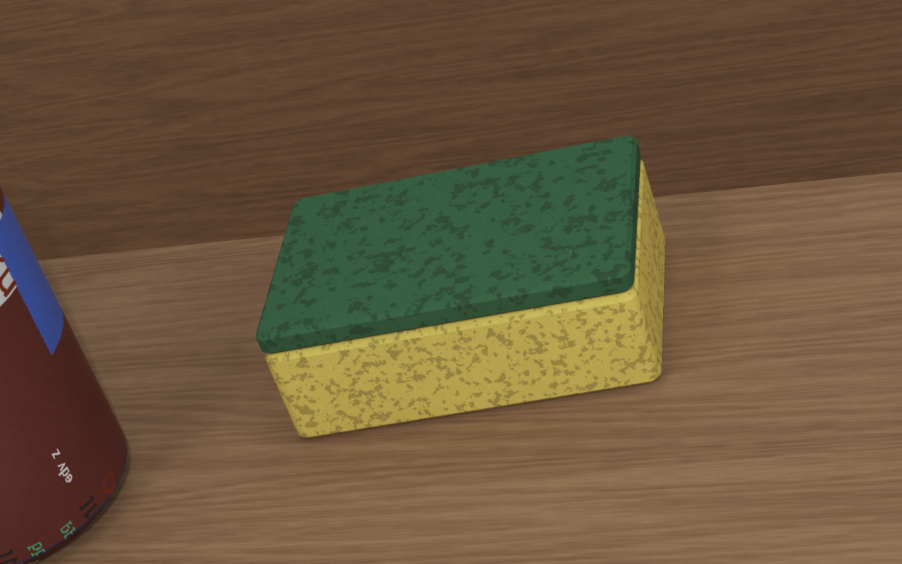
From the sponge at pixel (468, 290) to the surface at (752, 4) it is 14.2 inches.
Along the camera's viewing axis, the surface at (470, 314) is 19.2 inches out.
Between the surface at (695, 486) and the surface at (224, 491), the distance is 4.8 inches.
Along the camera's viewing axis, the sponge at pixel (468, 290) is 19.3 inches out.
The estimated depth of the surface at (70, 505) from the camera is 19.8 inches.
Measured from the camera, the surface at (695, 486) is 18.2 inches away.
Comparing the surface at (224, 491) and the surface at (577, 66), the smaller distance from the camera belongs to the surface at (224, 491).
